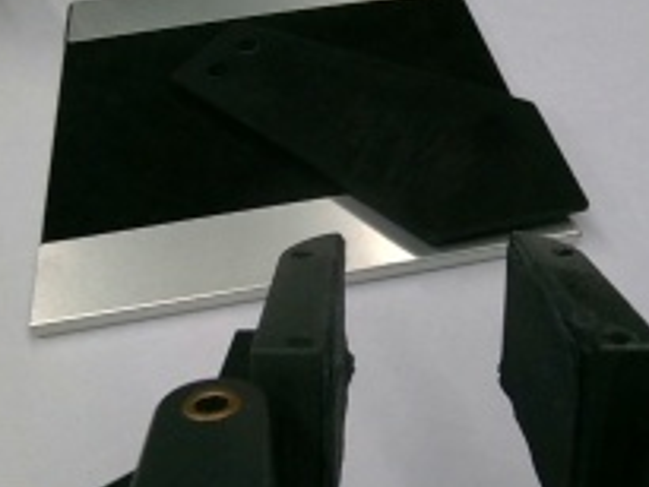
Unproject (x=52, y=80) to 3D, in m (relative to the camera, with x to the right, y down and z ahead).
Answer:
(-0.101, -0.061, 0.263)

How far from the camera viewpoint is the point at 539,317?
0.271ft

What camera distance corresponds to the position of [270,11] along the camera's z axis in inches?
10.98

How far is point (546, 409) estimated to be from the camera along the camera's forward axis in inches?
3.21

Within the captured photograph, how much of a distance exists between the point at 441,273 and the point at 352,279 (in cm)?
2.6

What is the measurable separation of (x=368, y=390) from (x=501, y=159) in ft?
0.277

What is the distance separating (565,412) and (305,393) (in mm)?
29

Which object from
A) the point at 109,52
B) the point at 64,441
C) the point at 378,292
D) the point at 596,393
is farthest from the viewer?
the point at 109,52

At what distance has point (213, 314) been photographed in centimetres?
19.6

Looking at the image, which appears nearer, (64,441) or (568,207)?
(64,441)

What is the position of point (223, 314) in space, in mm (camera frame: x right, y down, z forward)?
(-28, 20, 196)

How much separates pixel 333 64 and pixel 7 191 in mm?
117

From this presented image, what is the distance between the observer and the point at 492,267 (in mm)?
200

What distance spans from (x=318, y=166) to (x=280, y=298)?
136mm

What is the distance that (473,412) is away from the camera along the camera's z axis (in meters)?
0.173

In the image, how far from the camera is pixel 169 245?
0.210 m

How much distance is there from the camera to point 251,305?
0.198 m

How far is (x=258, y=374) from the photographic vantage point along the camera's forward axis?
0.074 metres

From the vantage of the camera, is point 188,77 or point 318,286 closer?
point 318,286

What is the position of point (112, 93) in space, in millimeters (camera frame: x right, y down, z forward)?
(-75, -54, 251)

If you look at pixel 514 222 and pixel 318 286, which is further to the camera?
pixel 514 222

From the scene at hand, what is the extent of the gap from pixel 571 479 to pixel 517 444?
97mm

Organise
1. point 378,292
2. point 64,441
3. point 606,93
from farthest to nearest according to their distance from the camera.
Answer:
point 606,93
point 378,292
point 64,441
